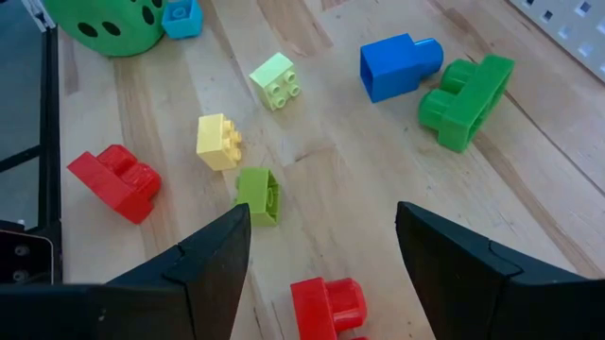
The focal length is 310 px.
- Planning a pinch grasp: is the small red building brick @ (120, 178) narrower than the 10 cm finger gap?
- yes
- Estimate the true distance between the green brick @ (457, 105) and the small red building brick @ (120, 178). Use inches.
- 9.4 in
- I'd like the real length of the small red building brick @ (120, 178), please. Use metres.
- 0.066 m
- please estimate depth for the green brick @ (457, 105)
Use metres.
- 0.199 m
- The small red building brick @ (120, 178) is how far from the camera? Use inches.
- 8.8 in
